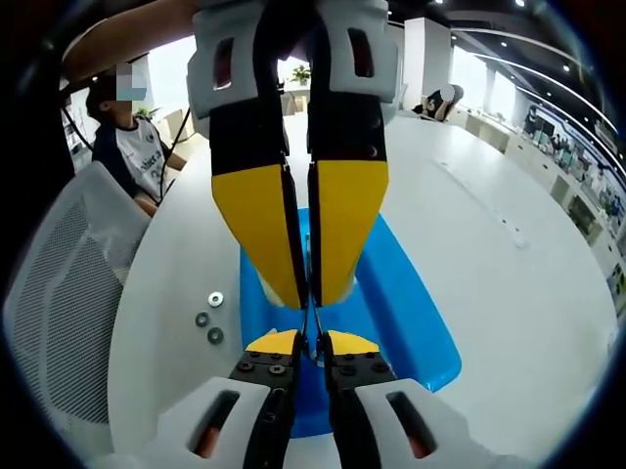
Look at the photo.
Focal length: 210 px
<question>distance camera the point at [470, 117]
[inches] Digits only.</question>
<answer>73.0</answer>
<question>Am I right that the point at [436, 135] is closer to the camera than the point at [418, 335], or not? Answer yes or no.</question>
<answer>no</answer>
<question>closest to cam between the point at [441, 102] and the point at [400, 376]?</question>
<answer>point at [400, 376]</answer>
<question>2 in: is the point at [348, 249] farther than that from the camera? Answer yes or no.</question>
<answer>yes</answer>
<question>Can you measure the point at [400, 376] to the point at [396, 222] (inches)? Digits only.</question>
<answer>7.2</answer>
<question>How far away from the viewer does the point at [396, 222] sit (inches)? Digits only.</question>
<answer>9.8</answer>
